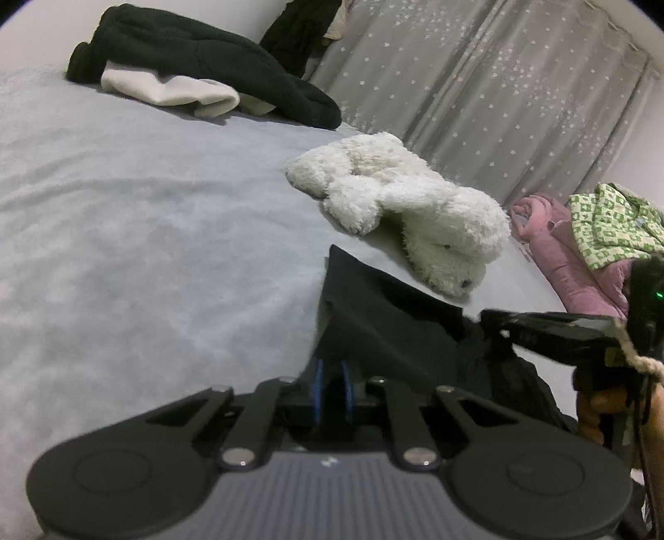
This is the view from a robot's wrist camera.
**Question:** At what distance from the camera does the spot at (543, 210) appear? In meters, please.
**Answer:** That's 1.476 m.

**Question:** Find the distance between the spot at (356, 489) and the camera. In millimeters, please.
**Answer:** 52 mm.

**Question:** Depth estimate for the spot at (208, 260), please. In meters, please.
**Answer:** Depth: 0.181 m.

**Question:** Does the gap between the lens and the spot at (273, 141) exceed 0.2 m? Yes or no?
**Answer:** Yes.

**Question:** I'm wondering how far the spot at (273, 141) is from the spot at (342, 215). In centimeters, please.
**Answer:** My estimate is 25.2 cm.

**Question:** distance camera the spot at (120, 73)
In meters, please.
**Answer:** 0.319 m from the camera.

